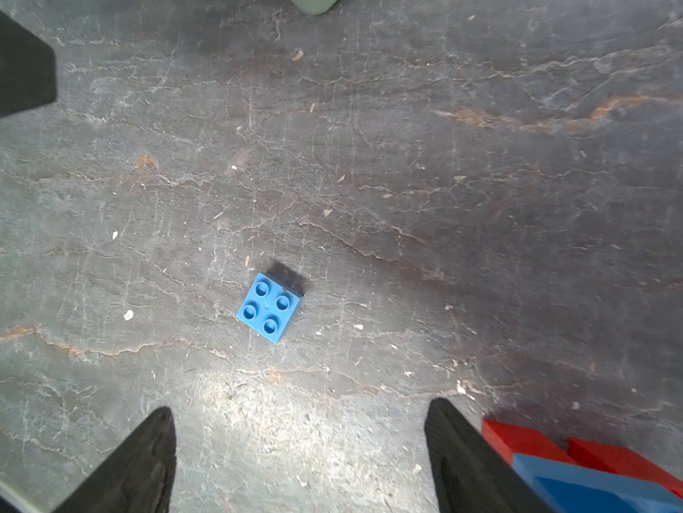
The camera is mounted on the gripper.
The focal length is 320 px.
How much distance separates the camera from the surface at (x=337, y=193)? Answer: 9.0 in
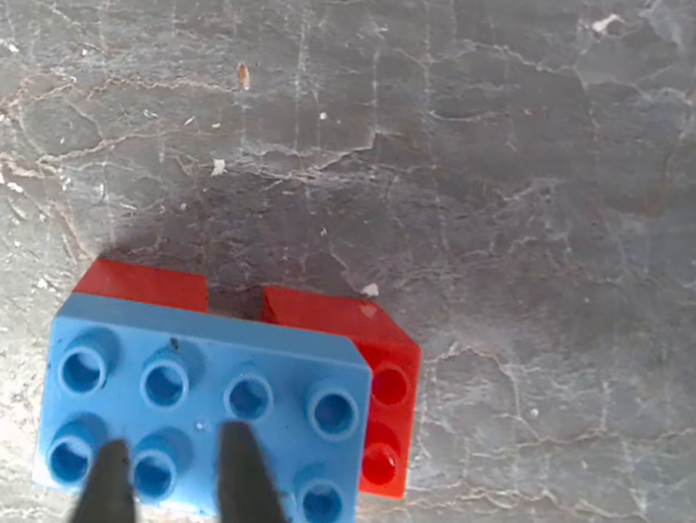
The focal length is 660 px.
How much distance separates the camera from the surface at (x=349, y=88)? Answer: 7.5 in
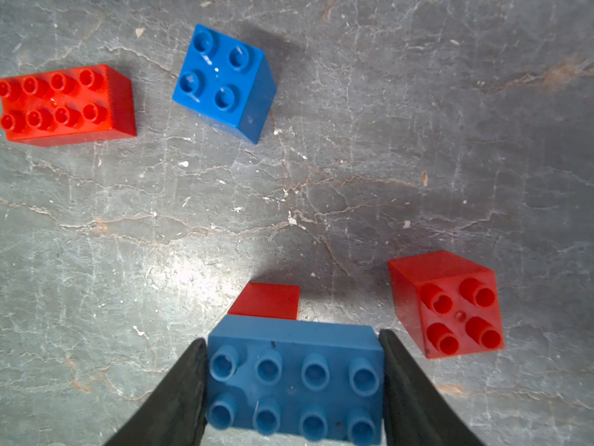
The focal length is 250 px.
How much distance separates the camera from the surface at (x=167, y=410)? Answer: 2.4 in
